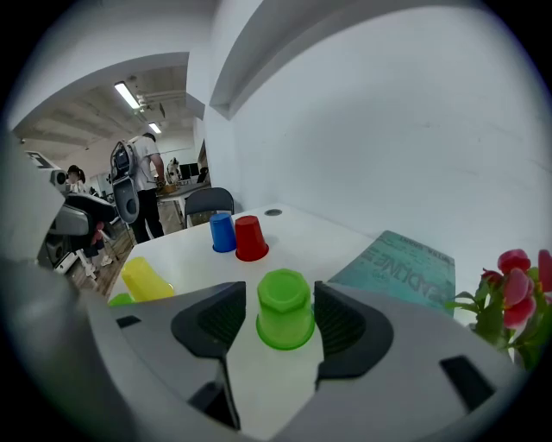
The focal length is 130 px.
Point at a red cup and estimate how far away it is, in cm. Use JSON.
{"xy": [252, 246], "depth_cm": 24.9}
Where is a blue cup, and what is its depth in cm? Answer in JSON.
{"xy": [221, 223], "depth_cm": 26.6}
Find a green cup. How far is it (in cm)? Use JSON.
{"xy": [285, 319], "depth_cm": 9.3}
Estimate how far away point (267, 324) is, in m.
0.106
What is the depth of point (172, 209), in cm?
359.0
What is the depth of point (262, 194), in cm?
74.0
